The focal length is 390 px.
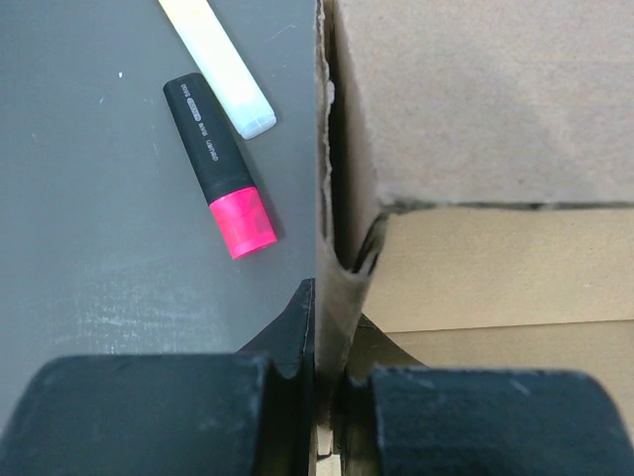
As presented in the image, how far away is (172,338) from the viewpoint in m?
0.210

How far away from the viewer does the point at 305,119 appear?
0.750 ft

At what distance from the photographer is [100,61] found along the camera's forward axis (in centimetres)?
21.9

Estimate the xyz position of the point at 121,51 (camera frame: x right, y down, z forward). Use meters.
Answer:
(-0.116, -0.108, 0.221)

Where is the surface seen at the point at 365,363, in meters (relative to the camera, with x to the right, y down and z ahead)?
(0.008, 0.024, 0.074)

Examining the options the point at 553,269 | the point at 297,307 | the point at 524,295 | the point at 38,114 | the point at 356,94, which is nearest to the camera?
the point at 356,94

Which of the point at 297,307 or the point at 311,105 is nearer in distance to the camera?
the point at 297,307

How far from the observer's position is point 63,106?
21.5cm

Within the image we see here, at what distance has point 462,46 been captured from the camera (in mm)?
68

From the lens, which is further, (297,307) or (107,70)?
(107,70)

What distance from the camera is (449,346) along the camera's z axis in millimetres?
217

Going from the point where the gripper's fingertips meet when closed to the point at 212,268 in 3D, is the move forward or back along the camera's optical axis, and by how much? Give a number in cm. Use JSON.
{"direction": "forward", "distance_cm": 6.6}

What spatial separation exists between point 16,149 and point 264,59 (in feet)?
0.480

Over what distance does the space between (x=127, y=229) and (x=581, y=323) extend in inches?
10.44

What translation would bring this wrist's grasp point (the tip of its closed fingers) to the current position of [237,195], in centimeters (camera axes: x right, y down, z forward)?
(-4.6, -4.2, 5.5)

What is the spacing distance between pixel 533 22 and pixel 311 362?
7.8 centimetres

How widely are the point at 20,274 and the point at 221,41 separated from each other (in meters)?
0.167

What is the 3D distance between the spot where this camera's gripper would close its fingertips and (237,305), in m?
0.083

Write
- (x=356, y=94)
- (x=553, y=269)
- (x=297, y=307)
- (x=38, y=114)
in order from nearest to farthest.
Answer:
(x=356, y=94)
(x=297, y=307)
(x=553, y=269)
(x=38, y=114)

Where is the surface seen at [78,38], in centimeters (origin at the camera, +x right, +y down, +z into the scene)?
(-13.9, -11.5, 21.9)

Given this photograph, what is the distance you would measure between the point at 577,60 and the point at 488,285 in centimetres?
12.5

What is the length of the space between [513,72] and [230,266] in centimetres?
17.9

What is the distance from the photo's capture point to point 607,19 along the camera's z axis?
0.074 metres

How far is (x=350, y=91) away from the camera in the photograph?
64 mm

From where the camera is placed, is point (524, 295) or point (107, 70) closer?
point (524, 295)

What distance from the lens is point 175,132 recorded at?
0.722 ft

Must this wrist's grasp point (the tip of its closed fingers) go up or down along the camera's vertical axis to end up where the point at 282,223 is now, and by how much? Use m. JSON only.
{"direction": "up", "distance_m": 0.028}
